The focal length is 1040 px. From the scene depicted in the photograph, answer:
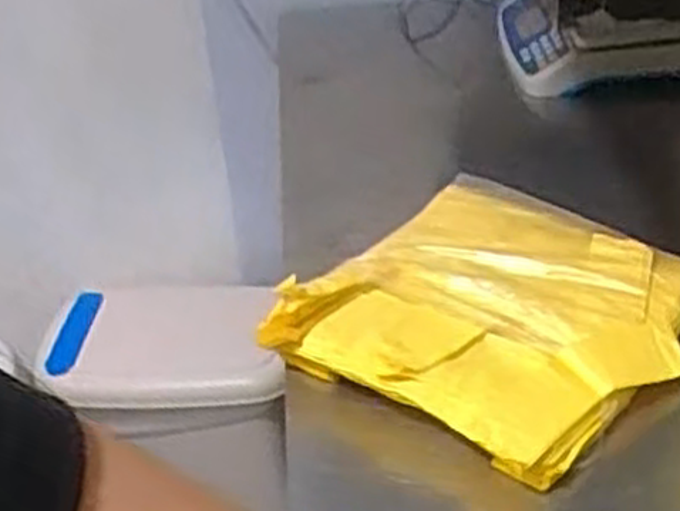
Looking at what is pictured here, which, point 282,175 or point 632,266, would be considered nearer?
point 632,266

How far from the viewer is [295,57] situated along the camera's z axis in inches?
52.41

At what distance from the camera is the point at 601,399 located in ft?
2.231

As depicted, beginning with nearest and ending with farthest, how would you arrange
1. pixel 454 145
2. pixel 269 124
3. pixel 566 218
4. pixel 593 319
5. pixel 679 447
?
pixel 679 447 → pixel 593 319 → pixel 566 218 → pixel 454 145 → pixel 269 124

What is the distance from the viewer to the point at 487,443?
0.642 metres

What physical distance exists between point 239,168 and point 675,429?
962mm

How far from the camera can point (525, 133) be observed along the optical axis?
3.984 ft

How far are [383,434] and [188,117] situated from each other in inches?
37.33

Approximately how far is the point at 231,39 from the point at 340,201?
0.841ft

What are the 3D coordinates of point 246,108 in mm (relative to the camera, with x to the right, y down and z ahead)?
(-123, -197, 1461)

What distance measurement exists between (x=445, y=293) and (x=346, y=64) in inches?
22.31

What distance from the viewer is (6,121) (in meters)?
1.814

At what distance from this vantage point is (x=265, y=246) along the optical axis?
5.036 feet

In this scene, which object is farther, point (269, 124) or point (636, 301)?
point (269, 124)

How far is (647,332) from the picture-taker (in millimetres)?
733

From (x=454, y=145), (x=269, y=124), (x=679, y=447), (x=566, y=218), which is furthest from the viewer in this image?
(x=269, y=124)

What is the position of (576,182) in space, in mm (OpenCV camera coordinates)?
(288, -90, 1251)

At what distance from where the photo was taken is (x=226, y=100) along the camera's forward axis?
1492 mm

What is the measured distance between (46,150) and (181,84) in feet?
1.151

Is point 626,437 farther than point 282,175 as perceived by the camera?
No

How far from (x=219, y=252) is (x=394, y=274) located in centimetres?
84.9

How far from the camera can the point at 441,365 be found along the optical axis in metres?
0.701

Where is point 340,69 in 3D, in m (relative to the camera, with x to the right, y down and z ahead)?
(0.003, -0.223, 1.281)
